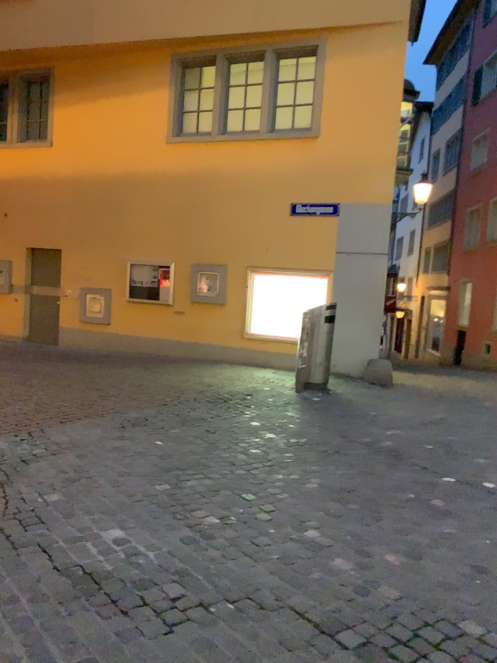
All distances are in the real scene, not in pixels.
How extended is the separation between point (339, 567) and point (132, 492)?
146cm

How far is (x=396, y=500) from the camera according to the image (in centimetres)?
369

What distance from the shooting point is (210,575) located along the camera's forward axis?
2.59m

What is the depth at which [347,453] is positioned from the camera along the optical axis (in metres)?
4.70

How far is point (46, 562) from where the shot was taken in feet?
8.57

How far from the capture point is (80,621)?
2.18 m

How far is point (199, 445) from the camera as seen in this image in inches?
185

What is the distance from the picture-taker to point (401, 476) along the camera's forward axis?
13.7ft

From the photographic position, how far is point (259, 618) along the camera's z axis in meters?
2.27

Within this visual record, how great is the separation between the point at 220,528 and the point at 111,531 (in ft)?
1.96

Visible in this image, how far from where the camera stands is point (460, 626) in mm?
2297

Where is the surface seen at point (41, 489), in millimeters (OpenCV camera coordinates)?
(-1313, 1053, 3490)

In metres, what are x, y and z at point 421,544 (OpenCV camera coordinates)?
(0.97, 1.22, 3.04)

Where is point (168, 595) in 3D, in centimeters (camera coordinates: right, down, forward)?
(-35, 119, 239)
